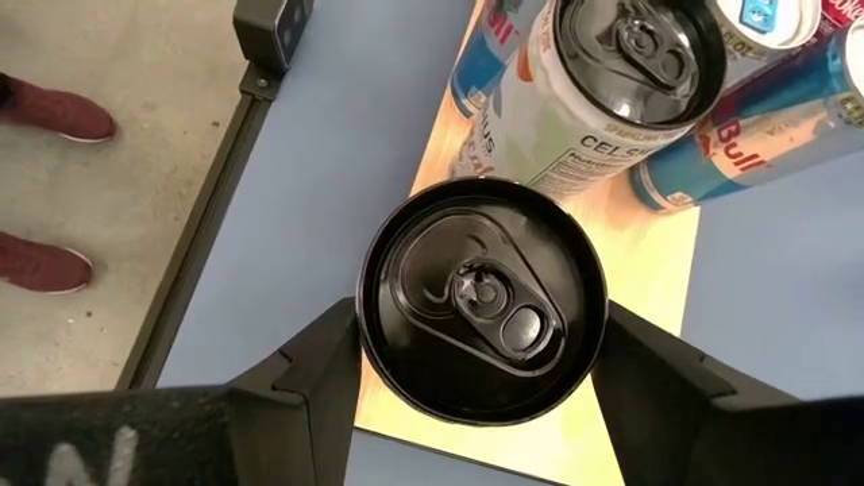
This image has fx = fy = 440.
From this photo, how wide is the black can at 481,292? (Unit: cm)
5.4 cm.

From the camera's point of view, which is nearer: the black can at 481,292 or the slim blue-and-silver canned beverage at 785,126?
The black can.

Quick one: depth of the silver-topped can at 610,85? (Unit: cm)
11.9 cm.

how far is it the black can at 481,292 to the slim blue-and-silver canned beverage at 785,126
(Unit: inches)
7.4 in.

